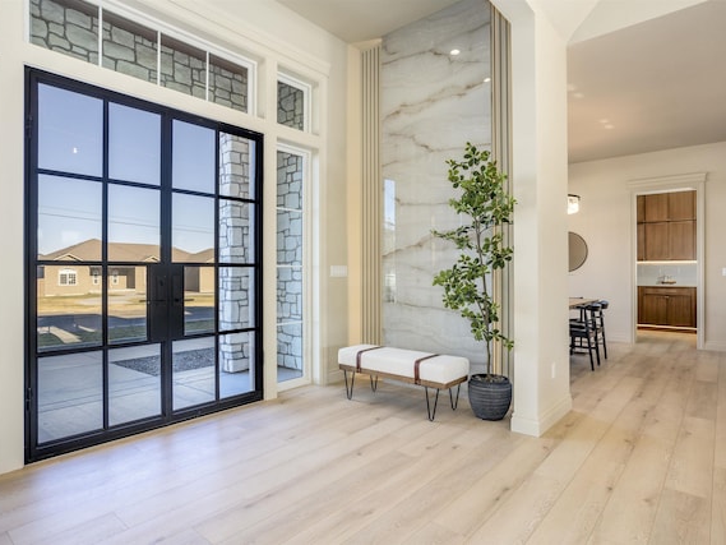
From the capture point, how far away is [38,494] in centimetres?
222

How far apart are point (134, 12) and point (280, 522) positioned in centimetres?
332

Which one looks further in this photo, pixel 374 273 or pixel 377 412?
pixel 374 273

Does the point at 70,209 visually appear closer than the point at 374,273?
Yes

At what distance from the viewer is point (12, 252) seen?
248 cm

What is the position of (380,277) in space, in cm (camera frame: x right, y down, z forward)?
(18, 5, 471)

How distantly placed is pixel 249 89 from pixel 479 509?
355 cm

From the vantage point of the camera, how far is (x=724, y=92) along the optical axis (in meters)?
4.85

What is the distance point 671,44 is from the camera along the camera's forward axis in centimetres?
382

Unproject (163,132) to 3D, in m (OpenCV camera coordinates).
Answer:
(-1.45, -1.03, 3.21)

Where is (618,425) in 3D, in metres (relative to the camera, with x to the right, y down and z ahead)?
(1.89, 1.13, 3.36)

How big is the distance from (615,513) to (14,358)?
128 inches

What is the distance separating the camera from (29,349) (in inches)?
101

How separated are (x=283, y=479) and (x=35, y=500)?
1218 millimetres

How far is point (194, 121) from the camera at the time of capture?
3399mm

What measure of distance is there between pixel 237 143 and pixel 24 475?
8.88 feet

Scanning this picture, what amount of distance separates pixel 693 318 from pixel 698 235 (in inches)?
101

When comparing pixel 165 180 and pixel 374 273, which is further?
pixel 374 273

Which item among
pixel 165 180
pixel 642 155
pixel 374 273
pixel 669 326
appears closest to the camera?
pixel 165 180

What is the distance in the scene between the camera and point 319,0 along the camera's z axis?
394 centimetres

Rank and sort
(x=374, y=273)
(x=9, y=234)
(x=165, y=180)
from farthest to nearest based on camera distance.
(x=374, y=273) > (x=165, y=180) > (x=9, y=234)

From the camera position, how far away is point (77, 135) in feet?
9.14

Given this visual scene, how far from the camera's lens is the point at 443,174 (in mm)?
4228
